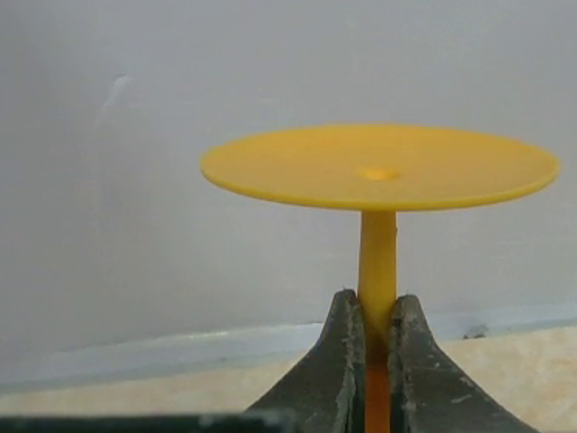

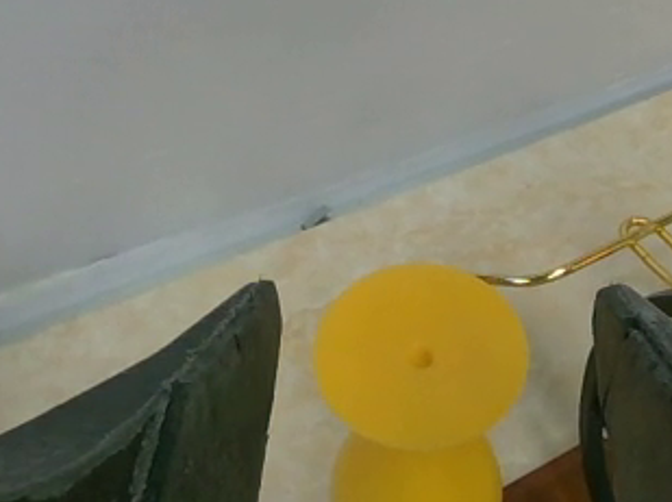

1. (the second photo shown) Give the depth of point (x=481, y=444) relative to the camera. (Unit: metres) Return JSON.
{"answer_m": 0.363}
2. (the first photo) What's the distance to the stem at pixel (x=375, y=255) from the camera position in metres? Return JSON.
{"answer_m": 0.131}
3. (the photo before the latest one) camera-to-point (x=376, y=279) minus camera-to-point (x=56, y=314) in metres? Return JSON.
{"answer_m": -0.389}
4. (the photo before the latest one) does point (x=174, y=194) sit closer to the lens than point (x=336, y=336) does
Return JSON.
{"answer": false}
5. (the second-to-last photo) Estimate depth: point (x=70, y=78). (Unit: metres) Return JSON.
{"answer_m": 0.402}
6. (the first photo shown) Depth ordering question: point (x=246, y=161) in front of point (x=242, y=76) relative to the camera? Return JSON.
{"answer": true}
